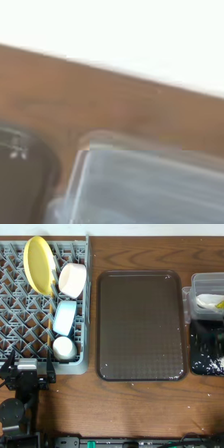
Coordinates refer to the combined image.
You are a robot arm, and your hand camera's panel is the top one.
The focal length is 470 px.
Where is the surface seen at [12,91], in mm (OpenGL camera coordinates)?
(-118, 25, -559)

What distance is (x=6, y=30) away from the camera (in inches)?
23.57

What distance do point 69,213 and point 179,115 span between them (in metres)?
0.281

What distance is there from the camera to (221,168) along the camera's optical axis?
0.552m

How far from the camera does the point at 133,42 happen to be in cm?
59.4

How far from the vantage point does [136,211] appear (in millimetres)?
438

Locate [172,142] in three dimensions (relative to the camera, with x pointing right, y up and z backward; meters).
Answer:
(0.063, -0.034, -0.564)

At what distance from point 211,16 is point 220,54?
5.0 centimetres

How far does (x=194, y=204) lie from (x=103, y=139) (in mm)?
144

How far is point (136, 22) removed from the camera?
1.893ft

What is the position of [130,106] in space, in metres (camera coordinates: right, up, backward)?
(0.019, 0.006, -0.589)

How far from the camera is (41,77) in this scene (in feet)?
1.931

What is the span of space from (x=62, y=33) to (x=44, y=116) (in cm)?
11.6

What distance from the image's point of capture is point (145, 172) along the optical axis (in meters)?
0.406

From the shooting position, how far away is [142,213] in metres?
0.439

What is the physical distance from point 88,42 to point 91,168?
0.780ft

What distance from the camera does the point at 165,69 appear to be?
2.017ft
